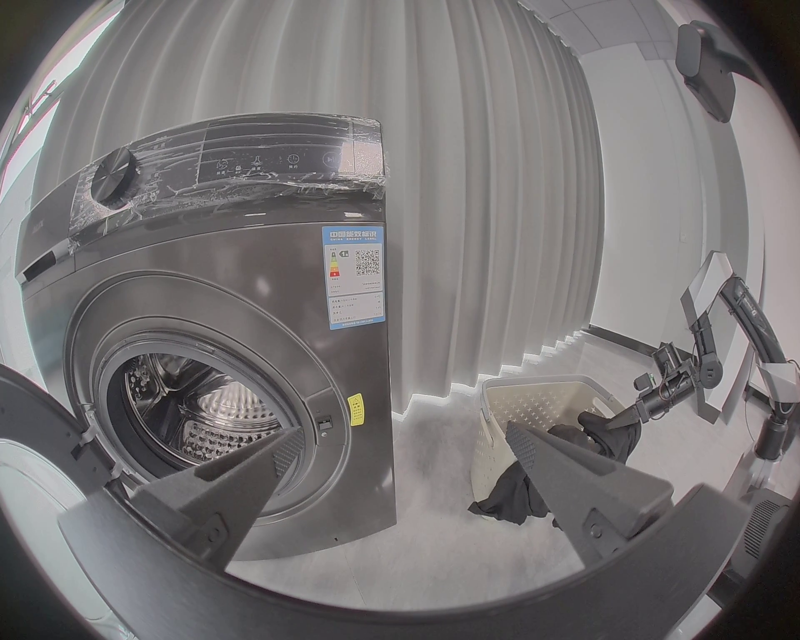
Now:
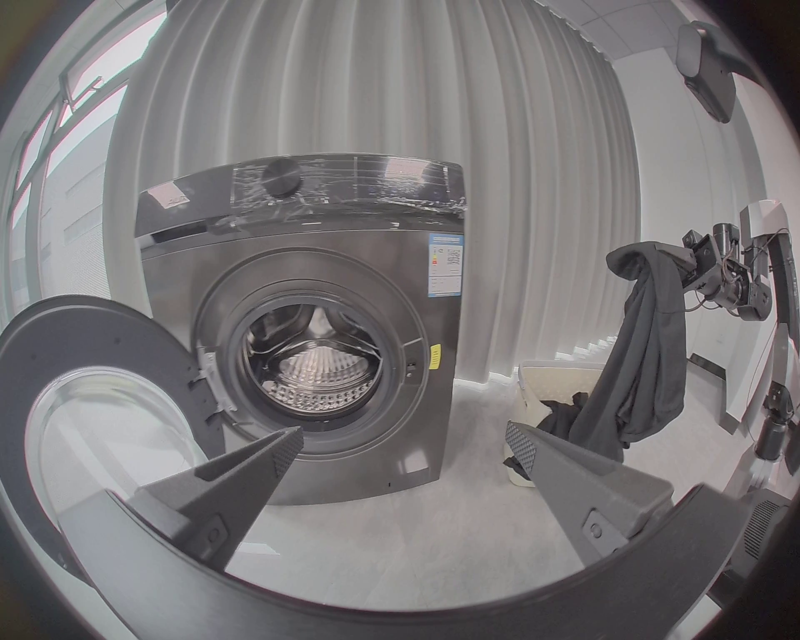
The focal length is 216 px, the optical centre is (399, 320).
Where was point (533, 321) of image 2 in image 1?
[495, 324]
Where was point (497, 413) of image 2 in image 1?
[461, 433]
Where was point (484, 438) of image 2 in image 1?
[448, 465]
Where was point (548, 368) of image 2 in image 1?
[516, 386]
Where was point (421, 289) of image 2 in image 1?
[317, 319]
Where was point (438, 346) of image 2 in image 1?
[358, 397]
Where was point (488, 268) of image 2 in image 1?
[442, 269]
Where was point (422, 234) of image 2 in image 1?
[309, 230]
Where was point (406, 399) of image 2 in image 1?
[329, 460]
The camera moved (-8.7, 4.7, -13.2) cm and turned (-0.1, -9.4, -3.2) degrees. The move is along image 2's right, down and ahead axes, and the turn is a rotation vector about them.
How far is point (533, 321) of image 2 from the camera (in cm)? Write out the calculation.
Match in image 1: (495, 324)
Lens distortion: too large to triangulate
Depth by eye: about 108.7 cm
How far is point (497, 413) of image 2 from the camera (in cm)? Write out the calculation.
Match in image 1: (461, 433)
Lens distortion: too large to triangulate
Depth by eye: about 87.8 cm
